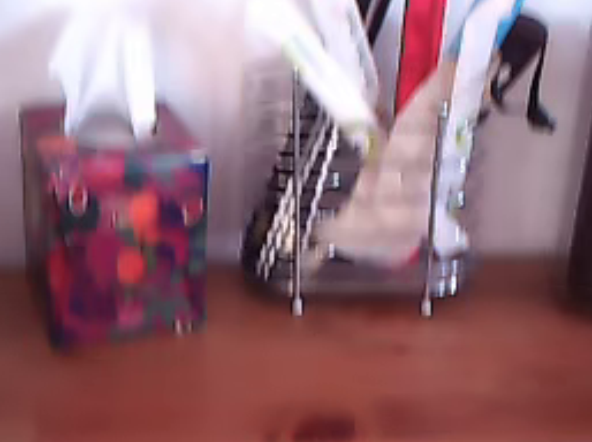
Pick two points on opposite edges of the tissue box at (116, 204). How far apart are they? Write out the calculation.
Real size ≈ 13.9 cm
Opposite edges: (116, 113), (116, 339)
Size in pixels = 339 − 113 = 226 px
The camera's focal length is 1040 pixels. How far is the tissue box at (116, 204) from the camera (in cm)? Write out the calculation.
Distance from the camera = focal length × real size / size in pixels = 1040 × 13.9 / 226 = 64.0 cm
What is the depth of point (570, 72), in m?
0.727
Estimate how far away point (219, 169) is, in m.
0.732
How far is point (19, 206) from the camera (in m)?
0.723
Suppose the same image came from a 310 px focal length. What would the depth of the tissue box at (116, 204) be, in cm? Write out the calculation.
Distance from the camera = focal length × real size / size in pixels = 310 × 13.9 / 226 = 19.1 cm
